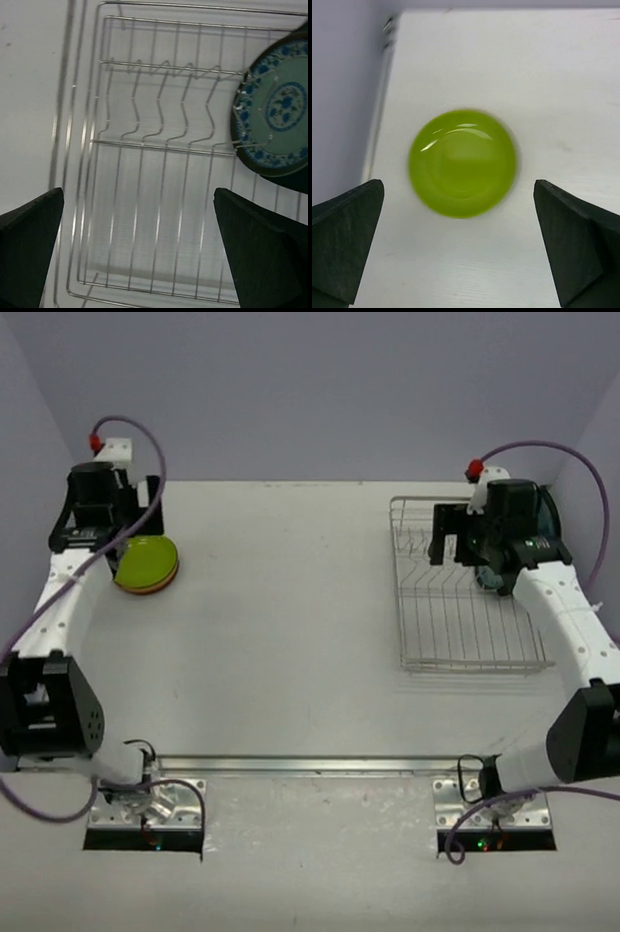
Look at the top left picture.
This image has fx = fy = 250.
Is the dark-teal plate located at [288, 106] to the gripper's left or to its right?
[A] left
[B] right
=> B
from the fingertips, is the rack located at [144, 192] under 30 cm away
[A] Yes
[B] No
=> A
Along the approach vector, what's the offset from the TCP to the dark-teal plate located at [288, 106]?
[A] 3.1 cm
[B] 6.5 cm
[C] 1.5 cm
[D] 13.5 cm
=> D
